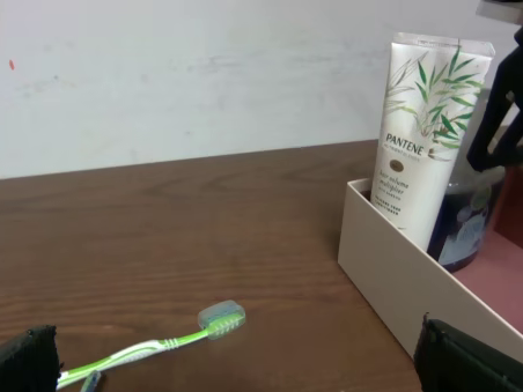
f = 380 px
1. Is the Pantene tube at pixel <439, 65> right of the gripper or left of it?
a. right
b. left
a.
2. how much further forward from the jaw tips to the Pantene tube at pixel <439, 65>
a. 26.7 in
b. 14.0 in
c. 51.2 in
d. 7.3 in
d.
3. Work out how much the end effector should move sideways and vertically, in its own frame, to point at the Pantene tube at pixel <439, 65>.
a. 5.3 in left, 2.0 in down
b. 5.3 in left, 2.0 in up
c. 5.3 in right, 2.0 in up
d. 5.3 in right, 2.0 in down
c.
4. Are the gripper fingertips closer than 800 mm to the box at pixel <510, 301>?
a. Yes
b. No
a.
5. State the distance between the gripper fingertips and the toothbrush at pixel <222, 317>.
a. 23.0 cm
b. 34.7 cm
a.
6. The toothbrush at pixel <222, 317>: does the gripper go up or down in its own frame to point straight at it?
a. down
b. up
a.
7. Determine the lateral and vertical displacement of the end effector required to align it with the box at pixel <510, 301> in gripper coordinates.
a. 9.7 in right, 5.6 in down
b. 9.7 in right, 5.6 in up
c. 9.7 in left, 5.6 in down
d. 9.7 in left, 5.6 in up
a.
